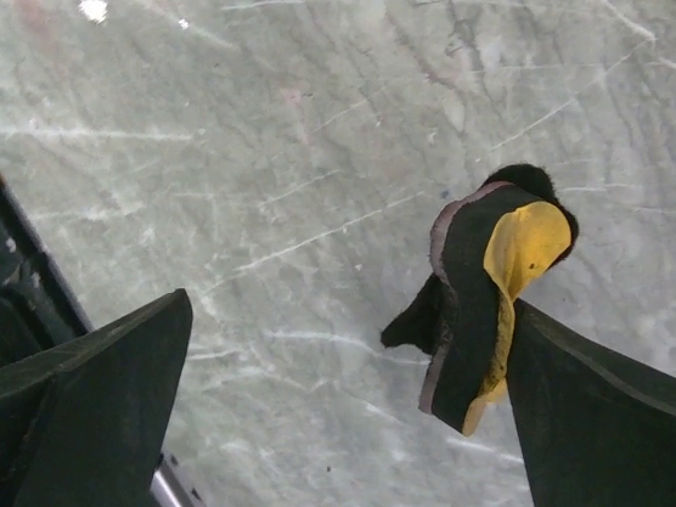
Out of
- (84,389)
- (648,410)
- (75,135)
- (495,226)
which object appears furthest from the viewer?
(75,135)

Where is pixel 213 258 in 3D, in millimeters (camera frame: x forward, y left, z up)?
(237, 55, -2)

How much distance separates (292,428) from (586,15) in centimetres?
22.4

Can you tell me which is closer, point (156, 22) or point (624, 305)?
point (156, 22)

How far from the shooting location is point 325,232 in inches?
8.94

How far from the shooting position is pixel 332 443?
27.0cm

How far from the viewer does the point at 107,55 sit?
0.208 metres

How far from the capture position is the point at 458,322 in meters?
0.137

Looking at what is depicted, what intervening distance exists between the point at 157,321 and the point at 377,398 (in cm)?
15.4

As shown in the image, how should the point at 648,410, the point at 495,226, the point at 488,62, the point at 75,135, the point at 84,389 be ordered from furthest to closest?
the point at 75,135, the point at 488,62, the point at 495,226, the point at 84,389, the point at 648,410

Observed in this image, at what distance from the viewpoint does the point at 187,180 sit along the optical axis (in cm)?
22.4

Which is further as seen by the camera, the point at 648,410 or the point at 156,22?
the point at 156,22

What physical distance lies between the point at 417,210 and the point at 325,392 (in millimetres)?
101

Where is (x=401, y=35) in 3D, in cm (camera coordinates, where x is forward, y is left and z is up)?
(19.4, -2.4, 8.1)

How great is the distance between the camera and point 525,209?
125mm

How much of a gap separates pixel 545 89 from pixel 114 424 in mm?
180

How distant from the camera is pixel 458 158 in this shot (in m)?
0.210

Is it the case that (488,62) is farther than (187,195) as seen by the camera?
No

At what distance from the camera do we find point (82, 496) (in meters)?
0.095

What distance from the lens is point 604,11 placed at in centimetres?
18.4

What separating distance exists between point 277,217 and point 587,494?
16.4cm

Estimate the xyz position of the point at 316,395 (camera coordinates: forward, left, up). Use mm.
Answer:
(260, 10, -69)
